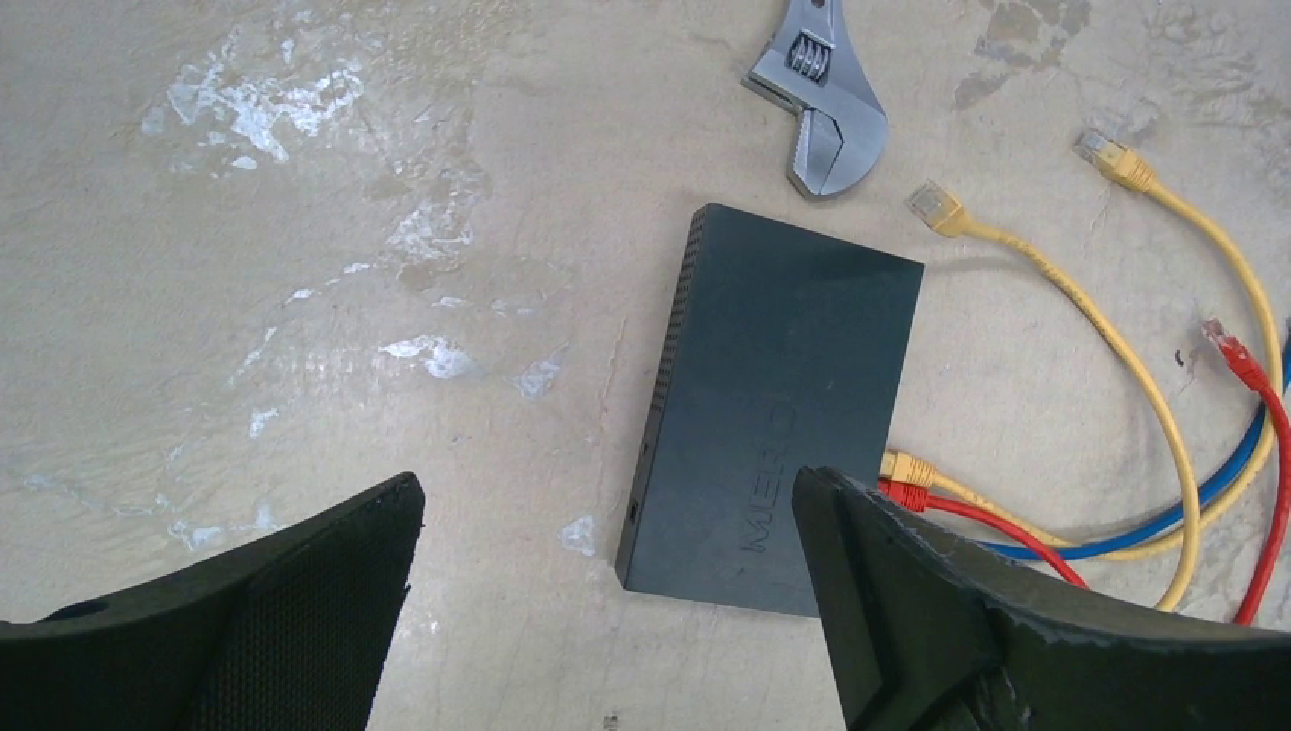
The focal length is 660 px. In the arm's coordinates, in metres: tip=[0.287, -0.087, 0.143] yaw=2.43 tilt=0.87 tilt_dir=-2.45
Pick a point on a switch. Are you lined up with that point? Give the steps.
Switch: pixel (792, 410)
Spot straight below the gripper: (574, 430)
Gap right in the image ≈ 0.089 m
Gap up in the image ≈ 0.009 m
Image right, in the arm's axes = (cos(yaw), sin(yaw)) = (cos(2.43), sin(2.43)) = (-0.757, 0.653)
Image up, in the arm's axes = (-sin(yaw), cos(yaw)) = (-0.653, -0.757)
Move = gap right × image right + gap up × image up = 0.089 × (-0.757, 0.653) + 0.009 × (-0.653, -0.757) = (-0.073, 0.051) m
New position = tip + move = (0.287, -0.087) + (-0.073, 0.051) = (0.214, -0.036) m
Distance to move = √((-0.073)² + 0.051²) = 0.089 m
Lined up (within 0.02 m)? 0.089 ≥ 0.02, so no
